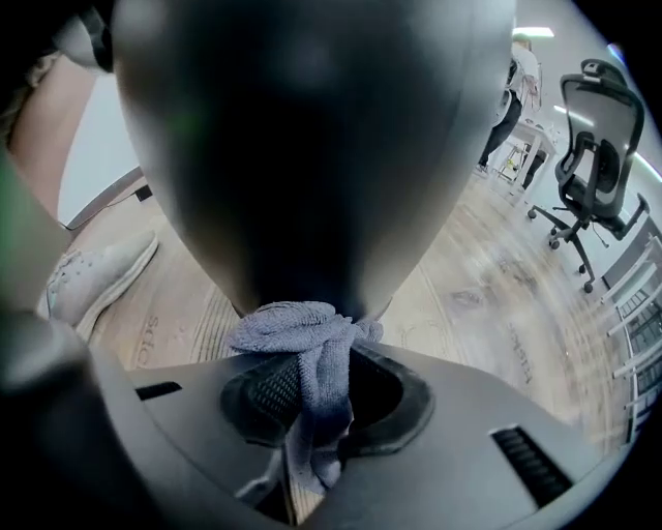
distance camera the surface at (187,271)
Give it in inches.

7.2 in

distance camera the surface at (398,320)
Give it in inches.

6.3 in

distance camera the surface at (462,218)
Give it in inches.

13.6 in

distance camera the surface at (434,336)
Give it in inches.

5.8 in

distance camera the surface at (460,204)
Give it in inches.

16.4 in

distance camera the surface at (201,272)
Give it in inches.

7.3 in

